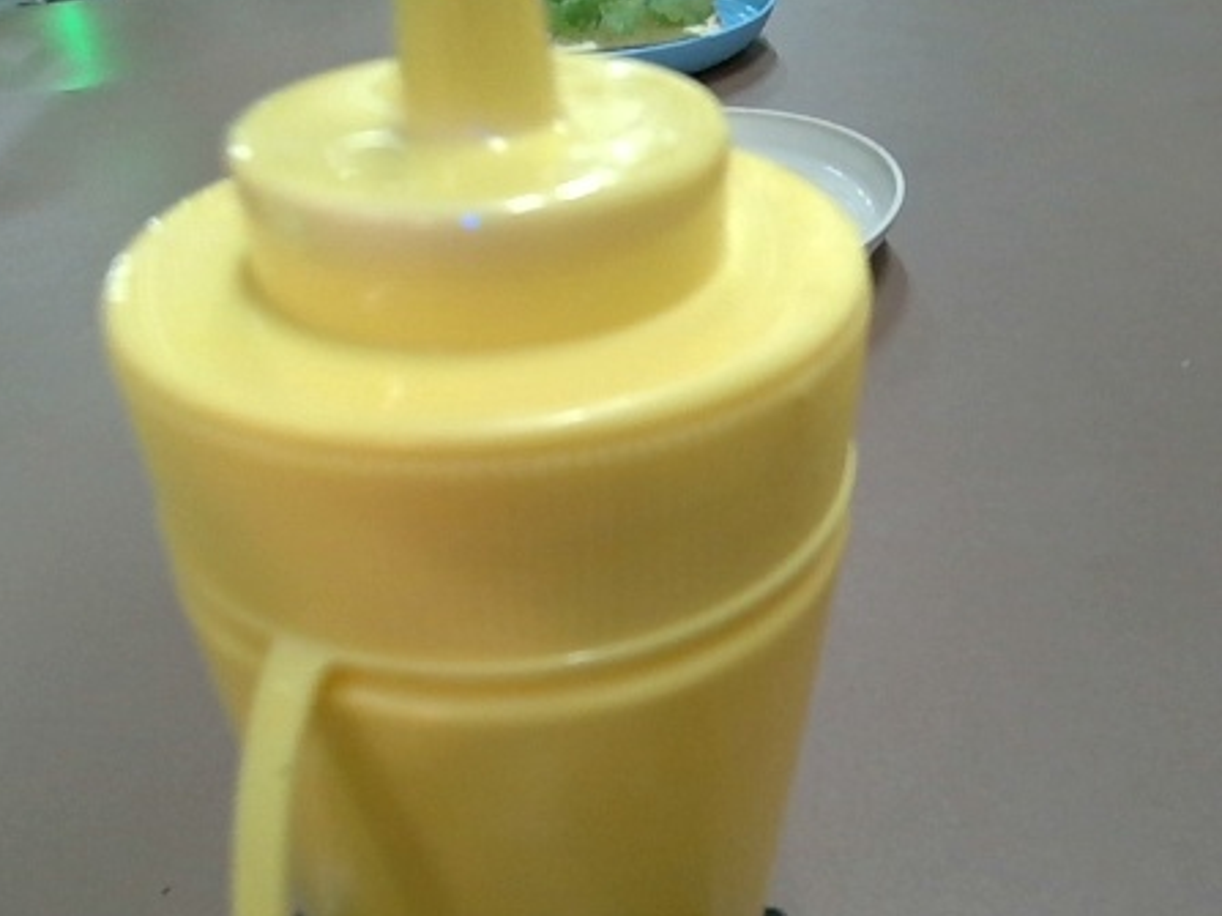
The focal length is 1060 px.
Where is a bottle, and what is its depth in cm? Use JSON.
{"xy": [487, 370], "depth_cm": 6.7}
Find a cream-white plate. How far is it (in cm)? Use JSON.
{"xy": [835, 157], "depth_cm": 47.0}
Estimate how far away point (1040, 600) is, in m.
0.277
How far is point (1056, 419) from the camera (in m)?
0.334
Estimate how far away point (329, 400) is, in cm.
6.6
